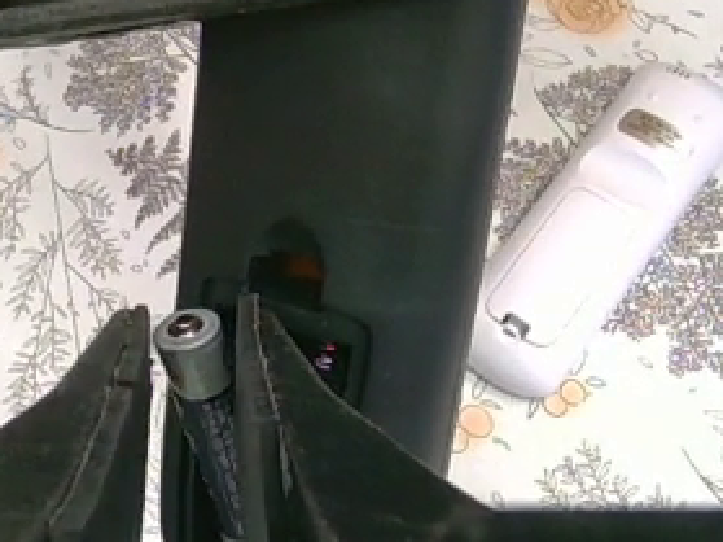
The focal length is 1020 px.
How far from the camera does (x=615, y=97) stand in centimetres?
41.3

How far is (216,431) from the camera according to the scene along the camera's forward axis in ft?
0.463

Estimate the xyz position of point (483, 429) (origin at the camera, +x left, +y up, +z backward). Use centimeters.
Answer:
(-4.3, -5.7, -39.0)

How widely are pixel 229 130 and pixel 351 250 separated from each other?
24 millimetres

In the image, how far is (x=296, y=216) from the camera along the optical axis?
0.465 ft

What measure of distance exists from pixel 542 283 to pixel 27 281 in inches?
8.31

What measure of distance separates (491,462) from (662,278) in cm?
9.5

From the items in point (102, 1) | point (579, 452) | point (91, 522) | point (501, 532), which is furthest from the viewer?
point (579, 452)

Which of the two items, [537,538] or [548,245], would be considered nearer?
[537,538]

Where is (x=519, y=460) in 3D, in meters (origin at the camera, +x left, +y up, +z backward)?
(-0.055, -0.068, -0.386)

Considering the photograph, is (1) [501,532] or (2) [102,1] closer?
(1) [501,532]

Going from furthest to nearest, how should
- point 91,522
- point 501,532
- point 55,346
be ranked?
point 55,346
point 91,522
point 501,532

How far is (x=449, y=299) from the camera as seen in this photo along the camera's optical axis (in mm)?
141

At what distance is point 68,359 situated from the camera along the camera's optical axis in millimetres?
411

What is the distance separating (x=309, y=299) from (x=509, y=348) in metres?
0.243

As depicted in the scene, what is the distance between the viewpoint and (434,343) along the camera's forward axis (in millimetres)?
142

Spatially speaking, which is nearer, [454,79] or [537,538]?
[537,538]

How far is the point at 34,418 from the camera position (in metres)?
0.098

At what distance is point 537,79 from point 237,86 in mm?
309

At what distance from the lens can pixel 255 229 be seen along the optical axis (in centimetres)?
14.5

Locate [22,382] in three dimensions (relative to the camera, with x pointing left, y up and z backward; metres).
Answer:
(0.140, -0.046, -0.409)

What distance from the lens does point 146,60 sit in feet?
1.484

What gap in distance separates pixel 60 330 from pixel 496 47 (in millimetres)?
321
